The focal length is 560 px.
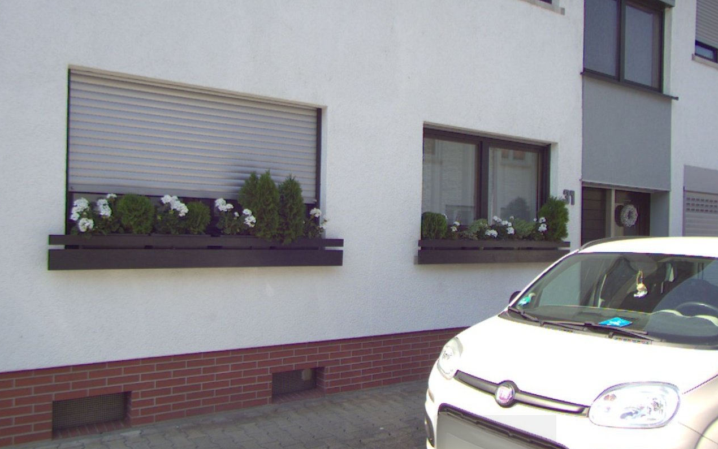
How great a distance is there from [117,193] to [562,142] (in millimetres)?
5322

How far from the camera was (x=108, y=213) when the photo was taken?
3.90 metres

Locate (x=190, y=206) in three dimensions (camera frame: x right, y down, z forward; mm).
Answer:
(-1319, -138, 4225)

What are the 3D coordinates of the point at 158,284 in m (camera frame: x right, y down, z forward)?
(-1.53, 0.43, 4.10)

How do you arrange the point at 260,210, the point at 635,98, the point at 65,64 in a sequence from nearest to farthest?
the point at 65,64
the point at 260,210
the point at 635,98

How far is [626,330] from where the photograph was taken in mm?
3225

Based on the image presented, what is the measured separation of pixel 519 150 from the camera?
295 inches

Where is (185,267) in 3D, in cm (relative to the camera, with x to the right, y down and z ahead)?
(-137, 33, 425)

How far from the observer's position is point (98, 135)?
3.97 metres

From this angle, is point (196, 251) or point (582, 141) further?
point (582, 141)

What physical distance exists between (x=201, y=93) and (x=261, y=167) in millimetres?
766

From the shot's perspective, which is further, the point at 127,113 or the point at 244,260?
the point at 244,260

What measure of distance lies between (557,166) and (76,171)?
5466 millimetres

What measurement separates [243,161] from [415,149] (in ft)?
6.12

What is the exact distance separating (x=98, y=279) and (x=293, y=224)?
5.26ft

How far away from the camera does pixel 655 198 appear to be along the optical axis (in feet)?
28.2

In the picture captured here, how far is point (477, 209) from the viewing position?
6.51 m

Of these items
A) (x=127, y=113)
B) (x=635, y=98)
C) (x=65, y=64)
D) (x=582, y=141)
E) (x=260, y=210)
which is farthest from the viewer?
(x=635, y=98)

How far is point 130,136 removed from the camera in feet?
13.5

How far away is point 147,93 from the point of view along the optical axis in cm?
424

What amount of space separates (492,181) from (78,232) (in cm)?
503

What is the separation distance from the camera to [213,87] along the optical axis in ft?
14.7

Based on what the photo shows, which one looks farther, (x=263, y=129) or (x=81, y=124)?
(x=263, y=129)
